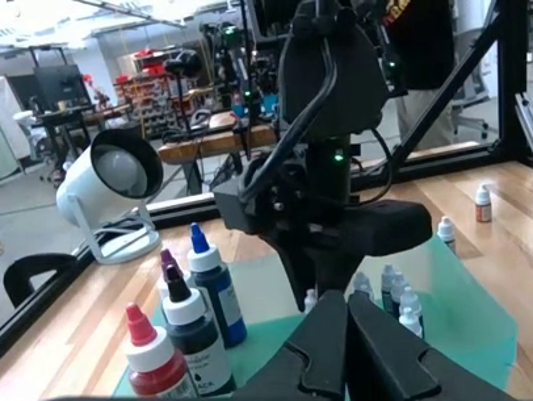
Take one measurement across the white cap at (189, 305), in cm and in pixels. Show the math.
Real span ≈ 2.6 cm
Endpoints: (166, 315), (203, 300)
Span in the image = √((203 − 166)² + (315 − 300)²) = 40 px
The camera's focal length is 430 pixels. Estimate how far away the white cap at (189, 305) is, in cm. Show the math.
Distance = focal length × real span / span in the image = 430 × 2.6 / 40 = 27.9 cm
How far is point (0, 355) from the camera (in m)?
0.474
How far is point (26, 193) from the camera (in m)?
4.581
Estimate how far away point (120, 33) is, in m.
4.022
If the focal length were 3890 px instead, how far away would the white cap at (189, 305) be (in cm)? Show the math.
Distance = focal length × real span / span in the image = 3890 × 2.6 / 40 = 252.8 cm
